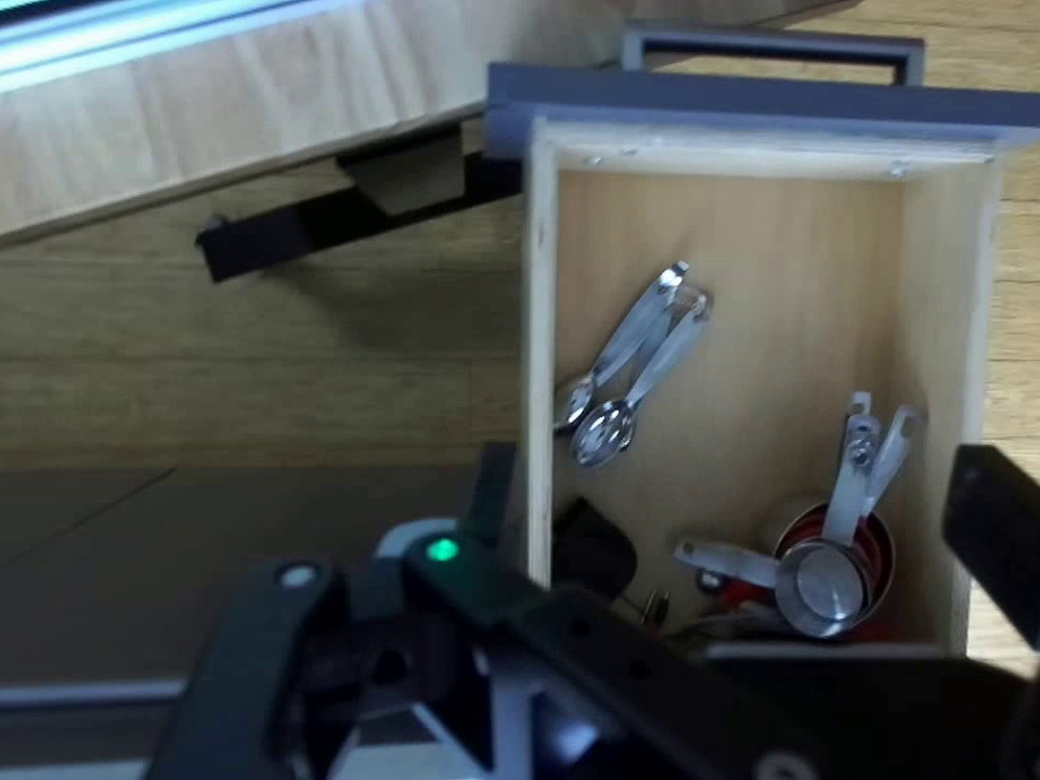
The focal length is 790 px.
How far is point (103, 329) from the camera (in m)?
1.210
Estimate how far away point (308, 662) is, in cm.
9.5
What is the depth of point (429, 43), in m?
0.449
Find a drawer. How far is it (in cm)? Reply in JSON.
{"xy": [809, 185], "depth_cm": 54.8}
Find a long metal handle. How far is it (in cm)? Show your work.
Location: (655, 299)
Endpoints: (595, 381), (683, 262)
Apparent size = √((683 - 595)² + (381 - 262)²) = 148 px
Real size ≈ 10.1 cm
Depth = focal length · real size / apparent size = 790 · 10.1 / 148 = 53.9 cm
